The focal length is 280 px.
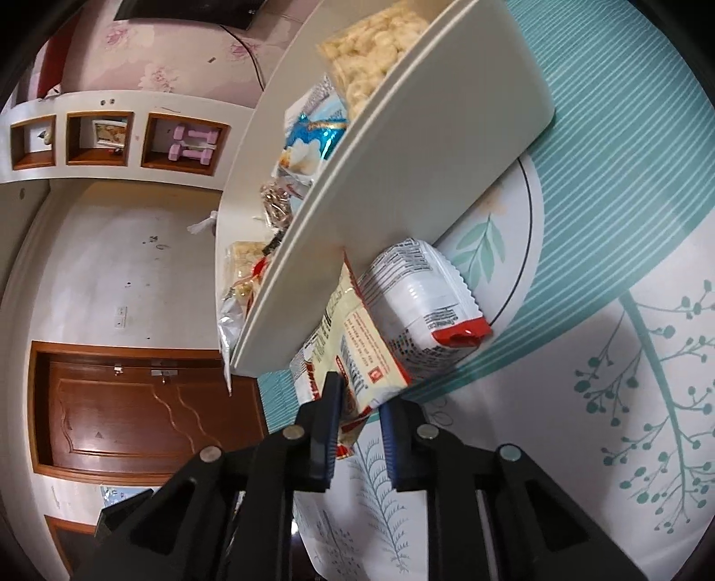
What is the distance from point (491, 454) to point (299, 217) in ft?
0.361

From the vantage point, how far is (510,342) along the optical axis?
117 mm

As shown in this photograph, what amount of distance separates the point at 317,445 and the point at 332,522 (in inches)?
10.00

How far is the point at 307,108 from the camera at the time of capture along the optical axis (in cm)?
16.7

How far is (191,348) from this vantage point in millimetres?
1695

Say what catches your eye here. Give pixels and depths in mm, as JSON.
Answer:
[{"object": "cream packet", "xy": [358, 371], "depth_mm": 108}, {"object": "bin", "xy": [425, 148], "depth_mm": 88}, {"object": "white packet", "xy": [420, 300], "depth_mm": 116}]

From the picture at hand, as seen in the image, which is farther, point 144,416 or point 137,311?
point 137,311

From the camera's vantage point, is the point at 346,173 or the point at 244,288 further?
the point at 244,288

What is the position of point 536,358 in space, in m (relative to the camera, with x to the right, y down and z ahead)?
(0.082, 0.023, 0.105)

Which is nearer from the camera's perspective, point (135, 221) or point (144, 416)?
point (144, 416)

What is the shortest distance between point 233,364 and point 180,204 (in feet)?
9.202

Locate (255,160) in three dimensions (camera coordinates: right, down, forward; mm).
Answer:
(-127, -183, 286)

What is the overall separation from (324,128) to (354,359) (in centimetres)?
12.2

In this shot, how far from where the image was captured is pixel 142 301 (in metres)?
1.575

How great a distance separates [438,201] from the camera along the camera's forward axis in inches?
4.70

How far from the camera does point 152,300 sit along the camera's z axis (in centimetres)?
163.4

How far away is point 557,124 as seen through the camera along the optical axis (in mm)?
87

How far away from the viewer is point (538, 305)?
0.106m
